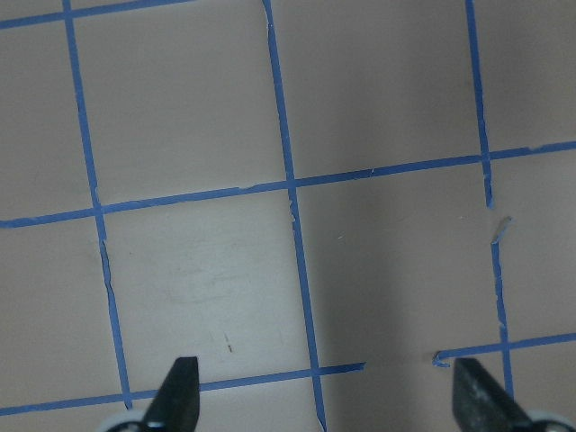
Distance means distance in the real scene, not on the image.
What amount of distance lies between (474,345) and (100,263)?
48.0 centimetres

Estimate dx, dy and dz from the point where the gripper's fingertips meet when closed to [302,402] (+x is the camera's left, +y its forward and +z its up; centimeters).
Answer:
(-0.3, 37.0, -17.8)

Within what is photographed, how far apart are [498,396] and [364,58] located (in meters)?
0.46

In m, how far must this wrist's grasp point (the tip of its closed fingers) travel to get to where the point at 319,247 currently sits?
0.36

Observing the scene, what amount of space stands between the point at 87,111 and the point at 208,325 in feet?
0.99

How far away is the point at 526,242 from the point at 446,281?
0.11 meters

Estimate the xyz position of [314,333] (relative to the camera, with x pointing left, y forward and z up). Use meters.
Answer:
(-0.030, 0.525, -0.146)

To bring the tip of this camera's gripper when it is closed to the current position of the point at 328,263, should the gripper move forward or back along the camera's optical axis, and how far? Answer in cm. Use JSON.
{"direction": "forward", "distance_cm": 35.9}

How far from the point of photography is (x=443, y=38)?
0.50 meters

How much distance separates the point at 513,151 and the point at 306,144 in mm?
254

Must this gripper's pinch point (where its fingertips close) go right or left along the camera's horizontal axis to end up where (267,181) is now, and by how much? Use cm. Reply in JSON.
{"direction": "left", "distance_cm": 4.0}

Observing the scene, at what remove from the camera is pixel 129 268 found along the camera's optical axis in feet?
1.70

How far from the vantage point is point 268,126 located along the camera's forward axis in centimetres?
50.9

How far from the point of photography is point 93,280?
519 millimetres

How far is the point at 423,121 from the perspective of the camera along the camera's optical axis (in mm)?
509

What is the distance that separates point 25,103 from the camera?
0.51 meters

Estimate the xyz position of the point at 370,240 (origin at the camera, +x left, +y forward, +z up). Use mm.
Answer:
(-99, 518, -29)

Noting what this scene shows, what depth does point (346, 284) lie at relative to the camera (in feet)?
1.71

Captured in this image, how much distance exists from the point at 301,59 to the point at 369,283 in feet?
0.94

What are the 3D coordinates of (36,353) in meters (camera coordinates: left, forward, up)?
(0.320, 0.524, -0.171)

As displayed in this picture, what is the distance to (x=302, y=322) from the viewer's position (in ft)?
1.72

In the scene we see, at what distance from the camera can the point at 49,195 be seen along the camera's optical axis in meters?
0.51
